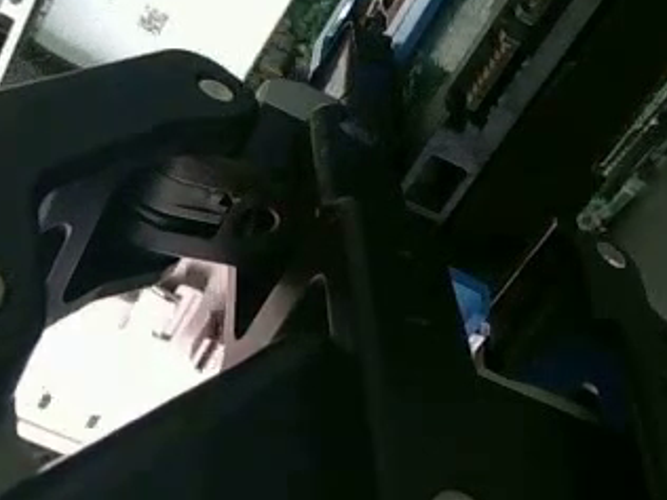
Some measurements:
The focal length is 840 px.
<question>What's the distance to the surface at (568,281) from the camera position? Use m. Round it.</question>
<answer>0.12 m</answer>
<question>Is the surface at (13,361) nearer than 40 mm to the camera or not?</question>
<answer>no</answer>
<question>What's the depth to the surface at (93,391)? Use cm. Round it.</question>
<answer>67 cm</answer>
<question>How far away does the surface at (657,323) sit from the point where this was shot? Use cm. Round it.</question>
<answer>11 cm</answer>
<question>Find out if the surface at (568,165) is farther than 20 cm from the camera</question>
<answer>no</answer>
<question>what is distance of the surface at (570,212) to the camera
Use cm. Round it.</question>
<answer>12 cm</answer>
